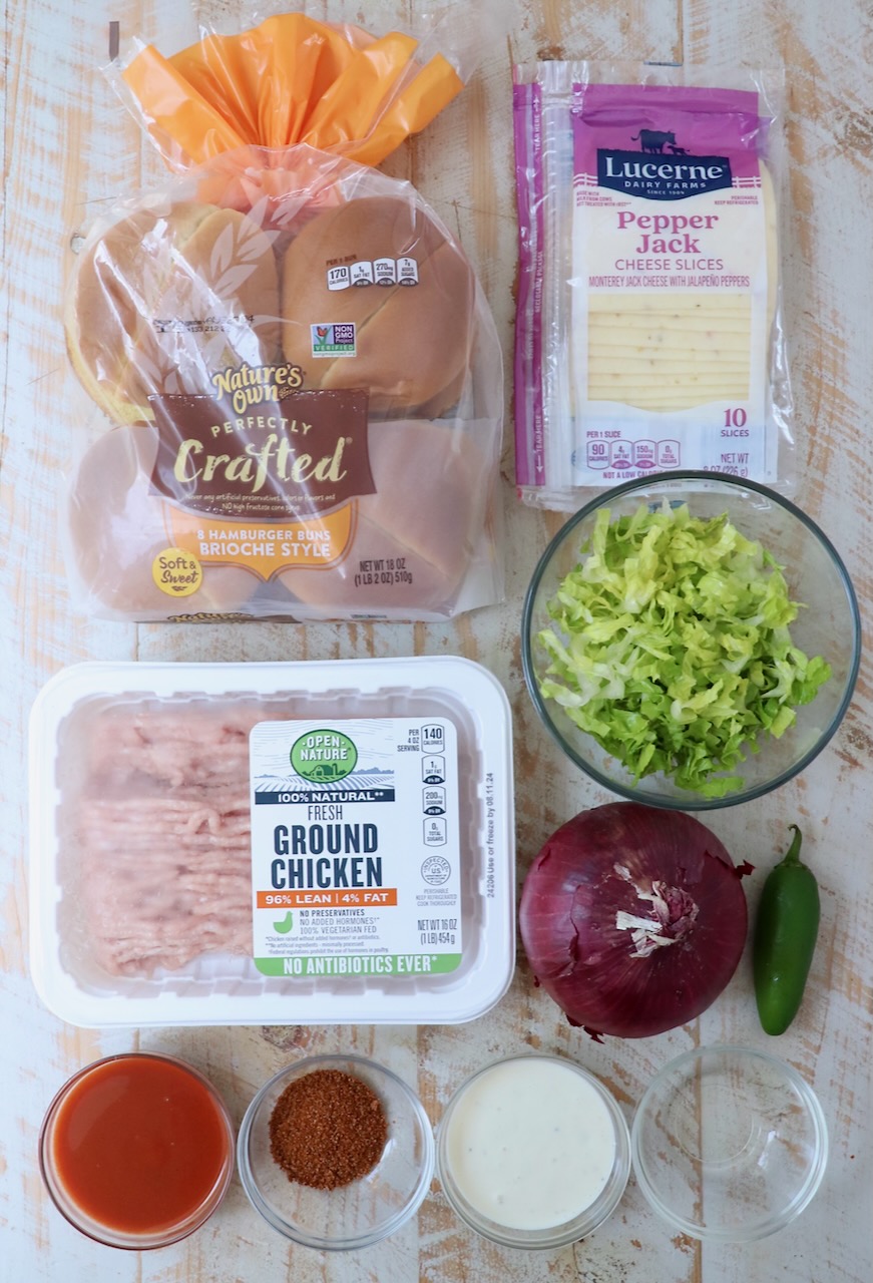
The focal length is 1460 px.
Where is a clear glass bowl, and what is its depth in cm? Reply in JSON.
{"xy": [807, 628], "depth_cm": 64.8}
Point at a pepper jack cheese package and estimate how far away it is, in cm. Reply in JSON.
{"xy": [645, 281], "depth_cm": 67.5}
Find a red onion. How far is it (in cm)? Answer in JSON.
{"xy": [633, 917], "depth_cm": 60.4}
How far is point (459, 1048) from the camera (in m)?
0.683
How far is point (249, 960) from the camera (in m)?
0.654
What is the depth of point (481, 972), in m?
0.645
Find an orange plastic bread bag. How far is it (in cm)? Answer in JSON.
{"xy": [287, 344], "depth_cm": 63.5}
